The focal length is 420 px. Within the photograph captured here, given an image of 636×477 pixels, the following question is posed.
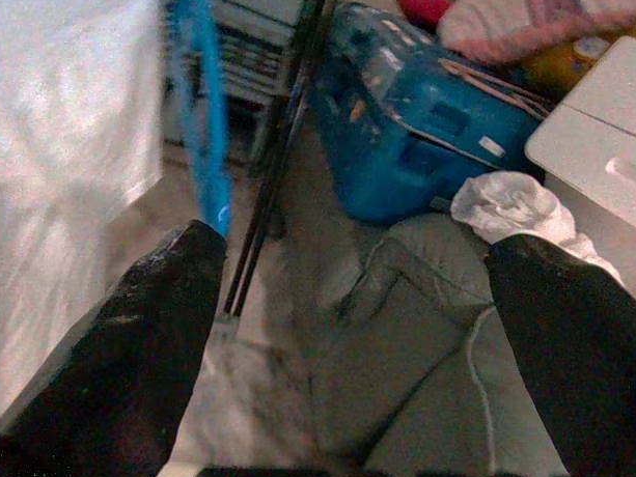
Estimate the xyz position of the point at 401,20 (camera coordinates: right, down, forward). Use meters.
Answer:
(0.175, -0.459, 0.879)

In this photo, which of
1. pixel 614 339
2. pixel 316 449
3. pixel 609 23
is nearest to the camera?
pixel 614 339

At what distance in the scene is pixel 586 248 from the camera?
1.720 ft

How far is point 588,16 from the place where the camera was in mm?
657

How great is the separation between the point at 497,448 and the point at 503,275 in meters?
0.425

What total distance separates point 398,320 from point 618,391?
2.074 feet

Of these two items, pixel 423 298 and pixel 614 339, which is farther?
pixel 423 298

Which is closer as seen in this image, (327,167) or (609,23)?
(609,23)

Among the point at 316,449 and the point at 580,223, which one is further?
the point at 316,449

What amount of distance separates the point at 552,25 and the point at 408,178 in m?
0.369

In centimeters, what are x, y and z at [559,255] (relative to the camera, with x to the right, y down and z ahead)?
(4.8, 0.3, 8.3)

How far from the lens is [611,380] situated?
0.065 meters

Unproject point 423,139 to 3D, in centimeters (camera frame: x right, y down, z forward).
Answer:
(15.9, -14.9, 62.9)

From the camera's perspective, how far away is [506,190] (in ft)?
1.799

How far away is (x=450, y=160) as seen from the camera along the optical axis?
637 millimetres

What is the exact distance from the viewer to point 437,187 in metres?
0.663

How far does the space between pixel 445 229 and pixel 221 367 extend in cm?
55.9

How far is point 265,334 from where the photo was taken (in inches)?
39.16

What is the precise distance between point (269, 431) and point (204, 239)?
2.782 feet

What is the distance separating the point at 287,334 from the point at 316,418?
219mm

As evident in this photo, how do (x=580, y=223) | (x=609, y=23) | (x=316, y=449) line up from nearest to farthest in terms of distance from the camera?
(x=580, y=223), (x=609, y=23), (x=316, y=449)

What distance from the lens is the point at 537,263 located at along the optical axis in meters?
0.085

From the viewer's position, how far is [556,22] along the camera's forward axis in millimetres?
687
